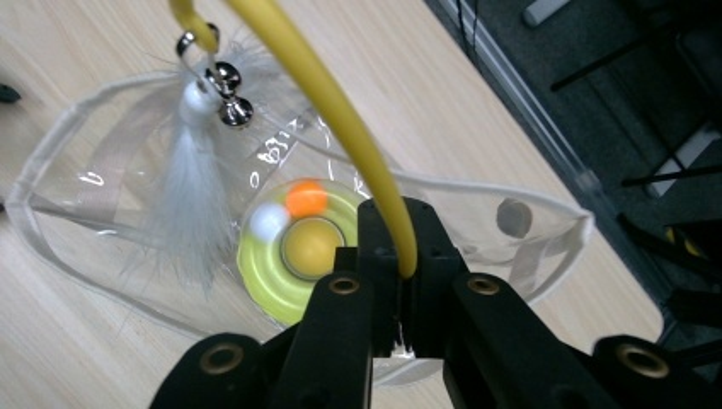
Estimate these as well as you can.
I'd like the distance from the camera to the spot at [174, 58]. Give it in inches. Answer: Approximately 14 inches.
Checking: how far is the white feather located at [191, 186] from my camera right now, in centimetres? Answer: Approximately 34 centimetres.
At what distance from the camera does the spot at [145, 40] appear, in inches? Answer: Approximately 14 inches.
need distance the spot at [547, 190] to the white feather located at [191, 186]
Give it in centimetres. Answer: Approximately 40 centimetres.
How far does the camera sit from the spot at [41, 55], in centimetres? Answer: Approximately 34 centimetres.
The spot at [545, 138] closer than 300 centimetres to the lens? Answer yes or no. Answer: Yes.
